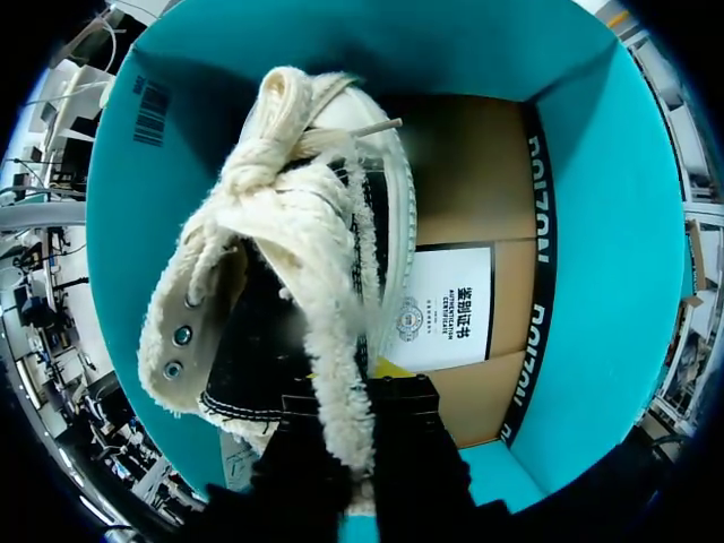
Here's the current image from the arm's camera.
How far is the white card at 453,311 from me, looking through this camera in centimetres?
19.6 centimeters.
is the point at 444,86 closer than 30 centimeters to the camera
Yes.
The point at 487,169 is it farther from camera than the point at 489,373?
No.
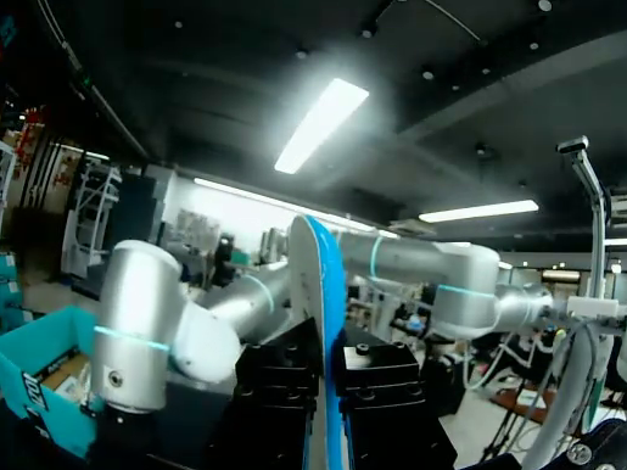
How far is the point at 367,224 from me, looking through this camera in centimetres?
514.3 centimeters.
is the point at 290,98 closer than 620 centimeters to the camera
Yes.
The point at 454,380 is it farther from camera than the point at 459,186?
No.
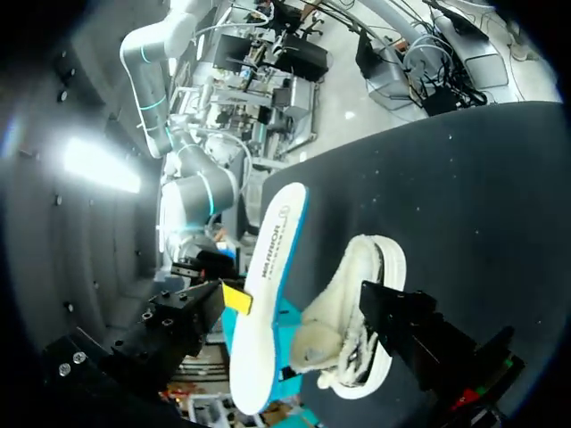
How far is the insole at 268,295 from me, looking through this camera in centimetres?
15.1 centimeters.
is the point at 348,146 closer than 10 centimeters to the camera
No.
The point at 230,69 is it farther from camera than the point at 443,265?
Yes.
